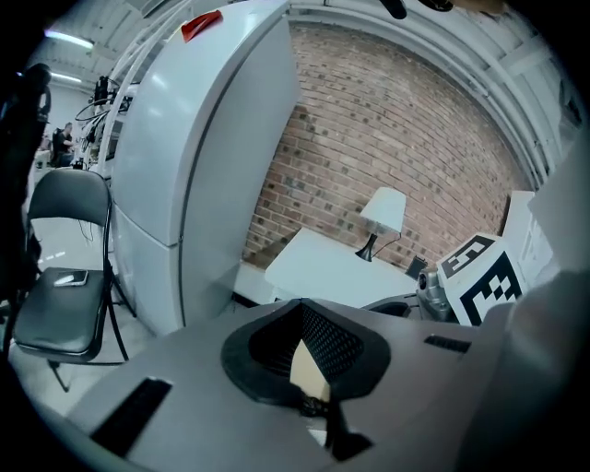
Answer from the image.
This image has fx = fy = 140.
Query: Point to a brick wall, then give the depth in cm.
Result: 395,120, 61.4 cm
